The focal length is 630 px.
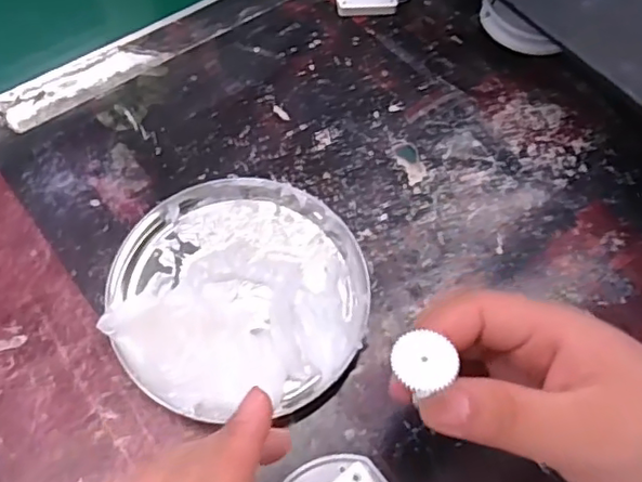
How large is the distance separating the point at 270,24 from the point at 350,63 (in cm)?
6.6

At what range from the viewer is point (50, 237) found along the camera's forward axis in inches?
13.19

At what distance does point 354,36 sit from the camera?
42.5 centimetres

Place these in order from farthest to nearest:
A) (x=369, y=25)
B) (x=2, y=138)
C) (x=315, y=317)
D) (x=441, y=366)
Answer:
(x=369, y=25), (x=2, y=138), (x=315, y=317), (x=441, y=366)

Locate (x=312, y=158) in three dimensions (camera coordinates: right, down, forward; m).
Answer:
(-0.006, -0.050, 0.373)

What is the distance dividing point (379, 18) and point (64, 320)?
289mm

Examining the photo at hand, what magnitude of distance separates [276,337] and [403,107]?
0.571 feet

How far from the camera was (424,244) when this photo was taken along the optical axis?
34.8 cm

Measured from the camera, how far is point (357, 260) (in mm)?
337

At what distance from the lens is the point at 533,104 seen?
40.4cm

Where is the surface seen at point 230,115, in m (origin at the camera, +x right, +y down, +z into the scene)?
(-0.057, -0.079, 0.385)

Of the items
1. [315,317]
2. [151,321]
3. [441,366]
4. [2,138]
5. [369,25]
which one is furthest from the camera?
[369,25]

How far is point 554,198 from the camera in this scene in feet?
1.204

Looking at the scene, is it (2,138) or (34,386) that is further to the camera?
(2,138)

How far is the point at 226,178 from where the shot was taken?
0.350 metres

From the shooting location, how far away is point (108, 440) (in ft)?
0.951

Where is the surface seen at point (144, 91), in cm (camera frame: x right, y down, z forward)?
(-11.4, -9.6, 39.1)

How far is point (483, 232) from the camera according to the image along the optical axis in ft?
1.159

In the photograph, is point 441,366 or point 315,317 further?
point 315,317

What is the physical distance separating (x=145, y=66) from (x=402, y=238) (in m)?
0.204

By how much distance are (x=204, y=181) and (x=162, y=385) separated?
11.9 cm

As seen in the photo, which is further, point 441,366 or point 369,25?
point 369,25

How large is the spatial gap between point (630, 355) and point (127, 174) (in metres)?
0.268
